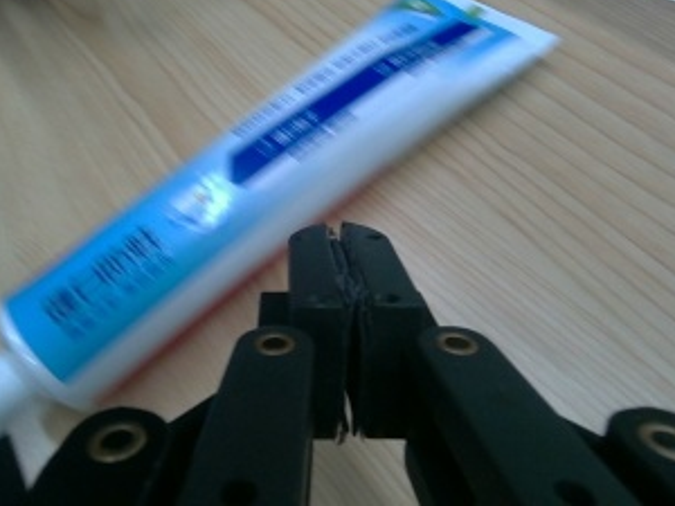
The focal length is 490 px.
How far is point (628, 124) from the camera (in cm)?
15.7
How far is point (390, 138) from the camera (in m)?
0.147
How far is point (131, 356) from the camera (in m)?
0.128
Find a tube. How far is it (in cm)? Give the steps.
Position in the image: (264, 192)
Edges: (197, 158), (270, 252)
Size in pixels = √((270 - 197)² + (252 - 158)²) = 119 px
Actual size ≈ 3.3 cm
Depth = focal length · actual size / size in pixels = 490 · 3.3 / 119 = 13.6 cm
